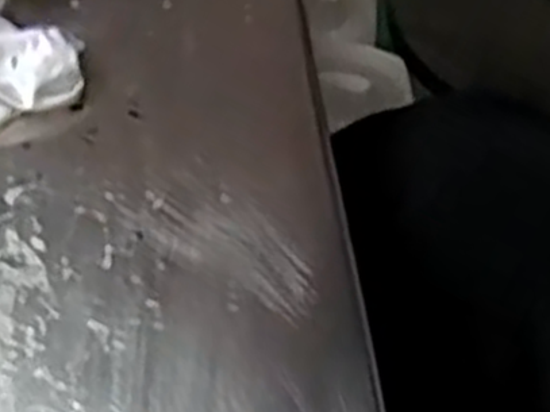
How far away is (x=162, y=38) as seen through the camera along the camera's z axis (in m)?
0.345

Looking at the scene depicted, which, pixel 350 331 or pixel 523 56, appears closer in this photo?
pixel 350 331

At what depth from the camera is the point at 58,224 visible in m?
0.305

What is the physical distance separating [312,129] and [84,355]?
3.85 inches

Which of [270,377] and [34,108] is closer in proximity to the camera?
[270,377]

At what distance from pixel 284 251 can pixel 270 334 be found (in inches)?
1.03

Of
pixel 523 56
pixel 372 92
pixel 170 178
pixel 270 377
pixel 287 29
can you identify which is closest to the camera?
pixel 270 377

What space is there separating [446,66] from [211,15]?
37.63 inches

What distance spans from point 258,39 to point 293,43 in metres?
0.011

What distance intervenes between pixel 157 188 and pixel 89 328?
1.93 inches

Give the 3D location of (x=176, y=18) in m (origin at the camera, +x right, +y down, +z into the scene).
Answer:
(-0.032, -0.061, 0.351)

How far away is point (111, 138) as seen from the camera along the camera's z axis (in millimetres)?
322

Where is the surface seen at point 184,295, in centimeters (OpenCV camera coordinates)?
(-2.5, 2.5, 29.2)

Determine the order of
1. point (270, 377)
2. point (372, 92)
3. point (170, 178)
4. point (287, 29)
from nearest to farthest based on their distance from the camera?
point (270, 377)
point (170, 178)
point (287, 29)
point (372, 92)

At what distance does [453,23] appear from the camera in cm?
125.3

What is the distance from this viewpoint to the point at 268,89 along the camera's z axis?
33.0 centimetres

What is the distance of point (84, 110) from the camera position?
1.074 feet

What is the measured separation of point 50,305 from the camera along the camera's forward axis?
290mm

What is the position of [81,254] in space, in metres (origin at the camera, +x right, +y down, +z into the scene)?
(-0.055, 0.014, 0.299)

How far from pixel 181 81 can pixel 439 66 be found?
0.981 m

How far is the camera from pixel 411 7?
1261 millimetres

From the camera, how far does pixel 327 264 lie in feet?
0.979

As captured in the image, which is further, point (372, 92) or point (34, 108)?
point (372, 92)
